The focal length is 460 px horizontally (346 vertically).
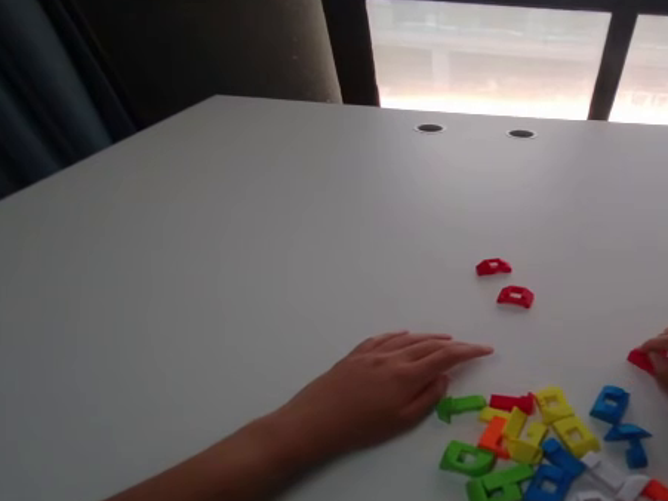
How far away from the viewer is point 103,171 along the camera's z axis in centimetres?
100.4

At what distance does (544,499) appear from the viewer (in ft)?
0.940

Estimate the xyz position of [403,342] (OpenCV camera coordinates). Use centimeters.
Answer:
(6.1, 10.8, 41.3)

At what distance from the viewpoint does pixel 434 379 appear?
1.230ft

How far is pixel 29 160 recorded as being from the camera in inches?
76.40

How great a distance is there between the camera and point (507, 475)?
0.995 ft

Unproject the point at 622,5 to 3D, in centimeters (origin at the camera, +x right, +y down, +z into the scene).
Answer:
(77.3, -91.7, 112.4)

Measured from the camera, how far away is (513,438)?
0.335 metres

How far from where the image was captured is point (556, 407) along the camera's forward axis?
34.0cm

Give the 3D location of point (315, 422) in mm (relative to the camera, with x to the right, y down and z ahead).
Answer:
(-10, 163, 352)

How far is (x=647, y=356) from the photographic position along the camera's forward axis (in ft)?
1.145

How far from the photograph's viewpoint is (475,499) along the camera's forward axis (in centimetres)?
30.1
